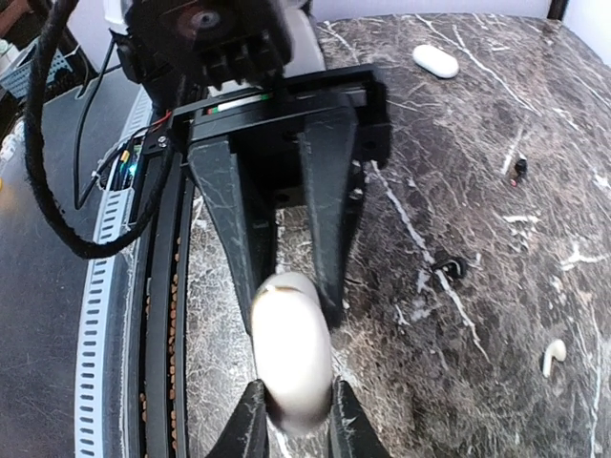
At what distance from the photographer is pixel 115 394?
0.776 feet

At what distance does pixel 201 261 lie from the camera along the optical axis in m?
0.291

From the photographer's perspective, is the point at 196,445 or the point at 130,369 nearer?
the point at 196,445

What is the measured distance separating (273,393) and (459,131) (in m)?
0.336

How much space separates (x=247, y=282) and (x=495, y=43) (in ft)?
1.772

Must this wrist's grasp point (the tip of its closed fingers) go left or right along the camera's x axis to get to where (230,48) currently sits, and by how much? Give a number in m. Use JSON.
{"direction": "left", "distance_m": 0.019}

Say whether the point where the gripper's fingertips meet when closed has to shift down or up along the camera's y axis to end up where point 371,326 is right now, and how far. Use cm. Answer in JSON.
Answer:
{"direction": "down", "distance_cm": 2.3}

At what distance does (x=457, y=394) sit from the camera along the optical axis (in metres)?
0.203

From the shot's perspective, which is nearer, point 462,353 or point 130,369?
point 462,353

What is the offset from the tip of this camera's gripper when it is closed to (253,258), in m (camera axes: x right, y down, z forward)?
(-0.016, -0.042, 0.026)

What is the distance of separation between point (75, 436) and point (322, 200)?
31.9cm

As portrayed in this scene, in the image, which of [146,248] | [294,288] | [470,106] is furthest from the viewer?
[470,106]

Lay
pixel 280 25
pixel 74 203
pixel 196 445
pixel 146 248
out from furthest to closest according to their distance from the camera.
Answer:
pixel 74 203
pixel 146 248
pixel 196 445
pixel 280 25

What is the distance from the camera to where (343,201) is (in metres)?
0.112

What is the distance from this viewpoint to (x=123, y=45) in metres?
0.289

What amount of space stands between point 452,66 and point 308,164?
0.358 m

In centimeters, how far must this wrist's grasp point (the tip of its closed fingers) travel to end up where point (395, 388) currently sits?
15.5

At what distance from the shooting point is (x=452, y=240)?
0.859 ft

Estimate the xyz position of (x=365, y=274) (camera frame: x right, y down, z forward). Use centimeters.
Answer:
(5.6, 3.6, 26.2)

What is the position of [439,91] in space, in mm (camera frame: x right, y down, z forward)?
(176, -171, 353)

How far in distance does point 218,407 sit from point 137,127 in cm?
37.3

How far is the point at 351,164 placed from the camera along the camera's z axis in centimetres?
11.4

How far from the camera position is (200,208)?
321mm

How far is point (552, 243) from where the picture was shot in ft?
0.790

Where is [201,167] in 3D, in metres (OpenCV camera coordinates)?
(-0.037, -0.024, 0.123)

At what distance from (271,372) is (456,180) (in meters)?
0.275

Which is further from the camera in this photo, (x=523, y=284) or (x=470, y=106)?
(x=470, y=106)
